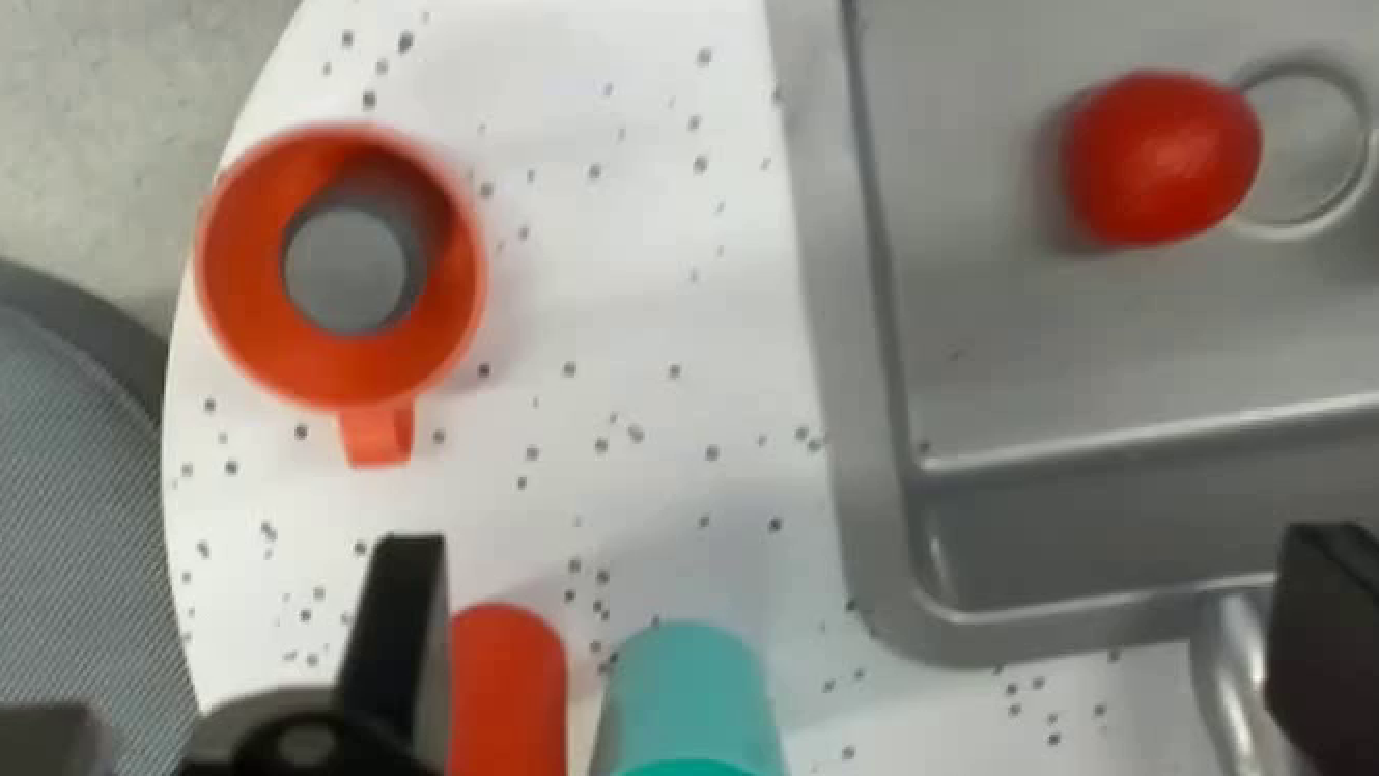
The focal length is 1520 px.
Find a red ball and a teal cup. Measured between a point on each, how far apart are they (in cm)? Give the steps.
Red ball: at (1162, 160), depth ~ 34.0 cm
Teal cup: at (695, 710), depth ~ 31.1 cm
Offset across the image ~ 15.8 cm
Depth offset = 34.0 - 31.1 = 2.9 cm
Distance = sqrt(offset across the image**2 + depth offset**2) = sqrt(15.8**2 + 2.9**2) = 16.1 cm
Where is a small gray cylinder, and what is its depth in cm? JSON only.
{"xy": [351, 266], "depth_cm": 27.8}
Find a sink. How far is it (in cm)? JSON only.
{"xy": [828, 183], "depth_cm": 31.3}
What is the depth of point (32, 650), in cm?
47.8
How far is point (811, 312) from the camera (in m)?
0.321
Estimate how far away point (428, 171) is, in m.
0.282
